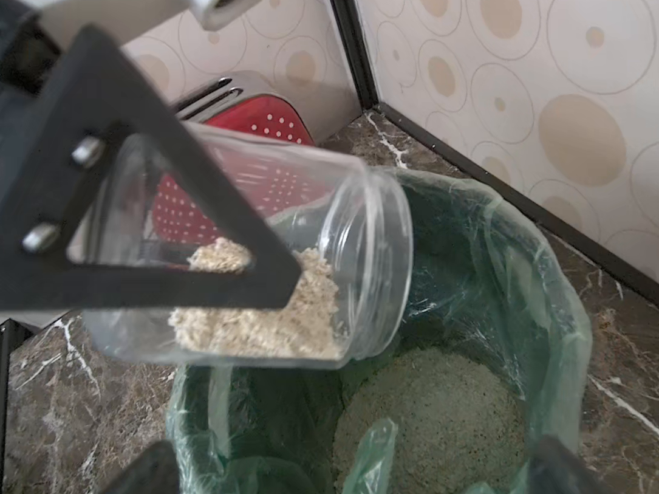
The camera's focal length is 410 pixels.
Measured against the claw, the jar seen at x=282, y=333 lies left.
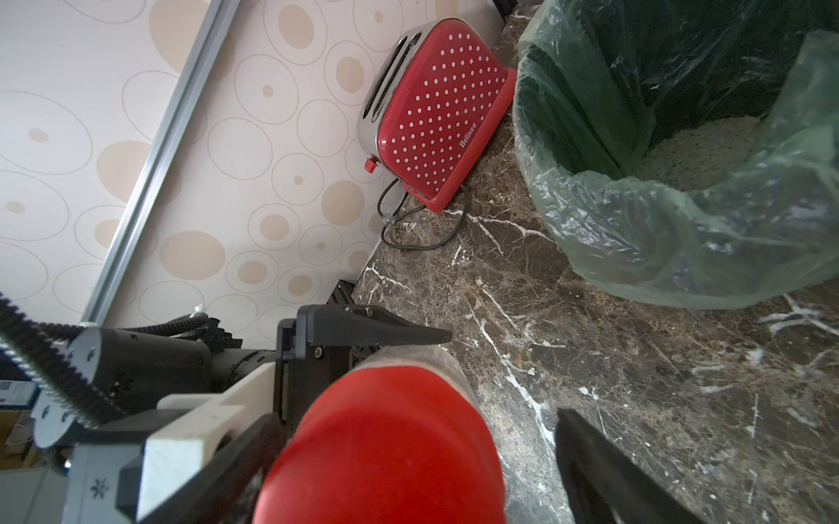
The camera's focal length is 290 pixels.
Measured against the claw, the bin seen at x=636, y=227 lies right.
